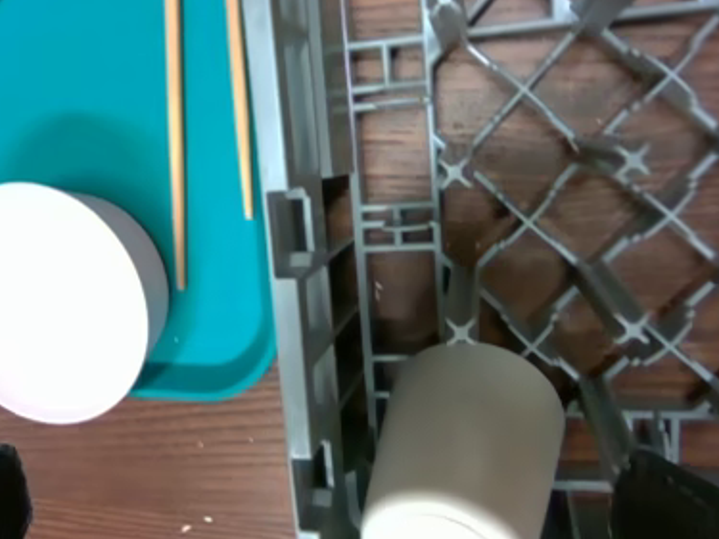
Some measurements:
What depth would a depth sensor at the camera report for the point at 33,68?
Roughly 31.2 centimeters from the viewpoint.

How far back from the lens is the point at 48,194?
Roughly 27.8 centimeters from the viewpoint.

Say how far the point at 204,323 is from the point at 33,68.
Estimated: 16.2 centimeters.

If I'm looking through this camera, how far away is the point at 468,56?
It's 26.8 centimeters away.

At what distance from the camera does the point at 541,188 appear?
I'd say 27.7 centimeters.

